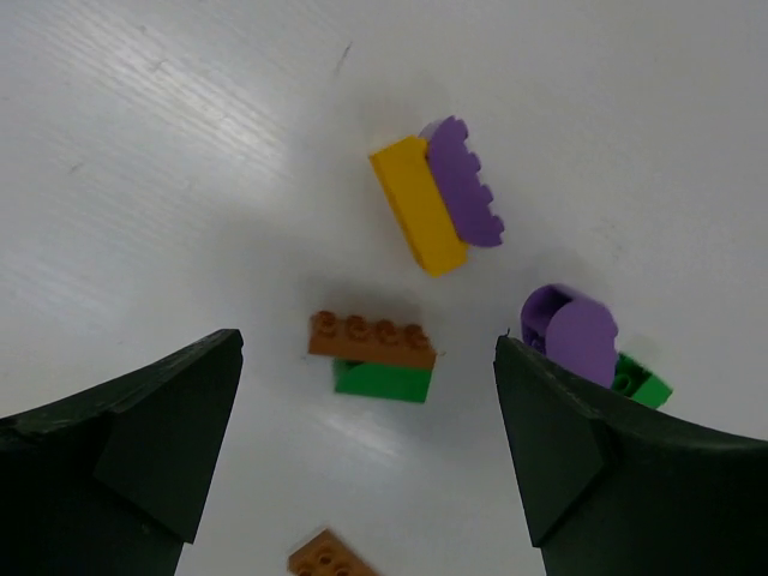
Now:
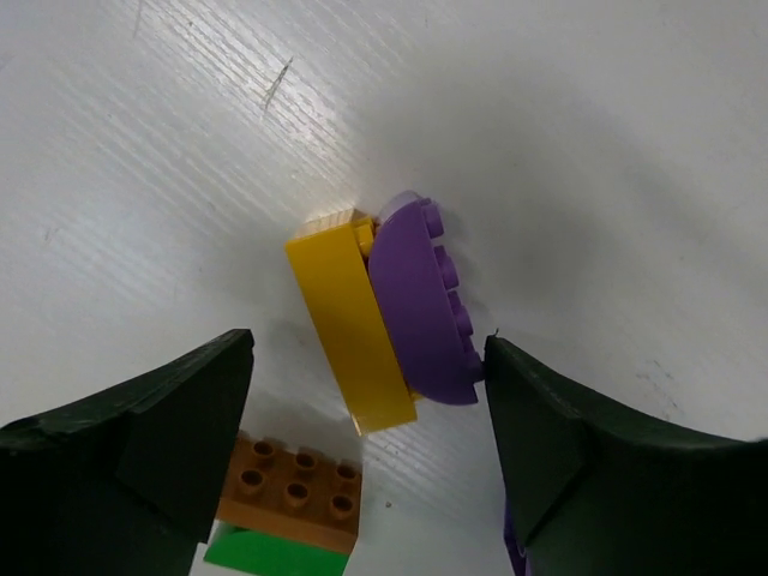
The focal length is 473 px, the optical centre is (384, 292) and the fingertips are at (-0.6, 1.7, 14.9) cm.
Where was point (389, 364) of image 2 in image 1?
[447, 226]
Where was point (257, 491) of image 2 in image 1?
[364, 335]
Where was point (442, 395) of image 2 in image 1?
[481, 241]
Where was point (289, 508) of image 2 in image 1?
[387, 343]
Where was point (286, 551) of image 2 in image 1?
[389, 374]
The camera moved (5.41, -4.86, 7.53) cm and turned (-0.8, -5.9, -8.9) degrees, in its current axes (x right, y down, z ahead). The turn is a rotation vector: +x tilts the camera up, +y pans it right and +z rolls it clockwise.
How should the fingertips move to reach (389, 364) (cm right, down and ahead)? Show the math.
In image 1: (447, 226)
Lens distortion: small
Without the rotation = (447, 226) rotated by (0.8, 5.9, 8.9) degrees = (508, 232)
Disparity in y = 232 - 364 = -132 px
Pixels from centre = 232 - 292 = -60 px
Depth = (focal length * move down - pixels from centre * move ahead) / disparity = (473 * (-4.86) - (-60) * 7.53) / (-132) = (-2298.78 - (-451.8)) / (-132) = -1846.98 / (-132) = 14.0 cm
Right of the camera = (x - centre x) * depth / focal length = (389 - 384) * 14.0 / 473 = 0.1 cm
Down from the camera = (y - centre y) * depth / focal length = (364 - 292) * 14.0 / 473 = 2.1 cm
Offset = (right, down, depth) - fingertips = (0.1, 2.1, 14.0) - (-0.6, 1.7, 14.9) = (0.7, 0.4, -0.9) cm
Between the fingers? yes
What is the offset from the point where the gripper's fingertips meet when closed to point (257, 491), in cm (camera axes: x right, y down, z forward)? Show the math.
In image 1: (364, 335)
Lens distortion: small
Without the rotation = (364, 335) rotated by (0.8, 5.9, 8.9) degrees = (407, 329)
Disparity in y = 329 - 491 = -162 px
Pixels from centre = 329 - 292 = 37 px
Depth = (focal length * move down - pixels from centre * move ahead) / disparity = (473 * (-4.86) - 37 * 7.53) / (-162) = (-2298.78 - 278.61) / (-162) = -2577.39 / (-162) = 15.9 cm
Right of the camera = (x - centre x) * depth / focal length = (257 - 384) * 15.9 / 473 = -4.3 cm
Down from the camera = (y - centre y) * depth / focal length = (491 - 292) * 15.9 / 473 = 6.7 cm
Offset = (right, down, depth) - fingertips = (-4.3, 6.7, 15.9) - (-0.6, 1.7, 14.9) = (-3.7, 5.0, 1.0) cm
Between the fingers? no
